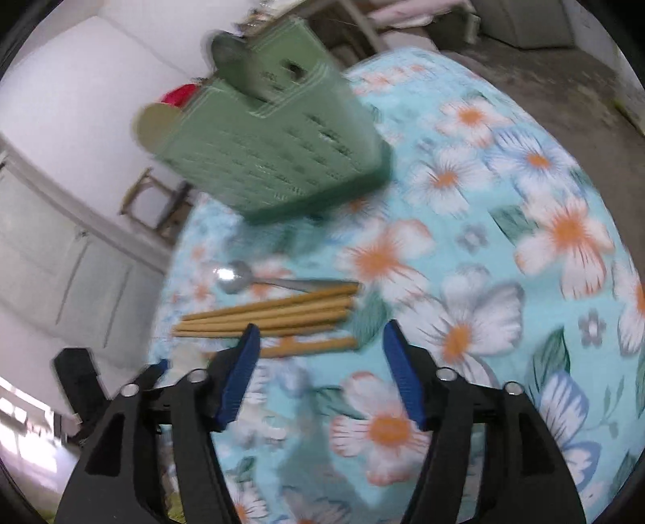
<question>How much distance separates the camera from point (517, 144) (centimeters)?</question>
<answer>12.9cm.</answer>
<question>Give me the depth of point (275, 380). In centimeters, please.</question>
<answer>17.5cm.</answer>
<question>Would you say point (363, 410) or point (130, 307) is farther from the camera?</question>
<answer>Point (130, 307).</answer>
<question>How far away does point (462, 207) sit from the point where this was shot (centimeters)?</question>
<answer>14.6cm.</answer>
